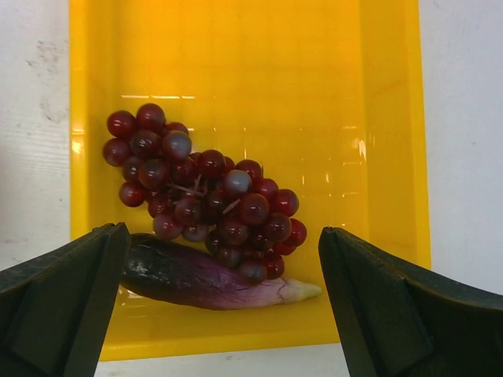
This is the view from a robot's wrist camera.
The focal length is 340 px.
If the goal is to get the eggplant located at [174, 274] nearer the photo's vertical midline, should I tap its left or right side? Left
Pushing it away from the image centre, which direction does the eggplant located at [174, 274] go: left or right? Left
